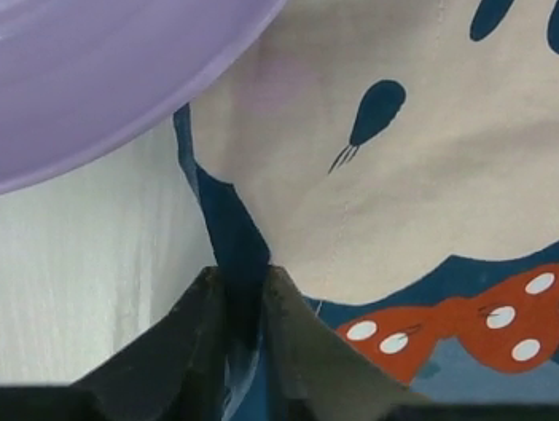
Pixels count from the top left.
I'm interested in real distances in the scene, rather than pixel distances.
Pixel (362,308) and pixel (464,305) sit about 33 mm from each other.
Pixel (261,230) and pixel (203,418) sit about 76 mm from each other.
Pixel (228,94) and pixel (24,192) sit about 57 mm from each other.
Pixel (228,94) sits 137 mm from the camera.
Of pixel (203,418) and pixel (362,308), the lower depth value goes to pixel (203,418).
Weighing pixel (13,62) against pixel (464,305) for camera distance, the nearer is pixel (13,62).
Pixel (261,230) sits 160 mm from the camera.
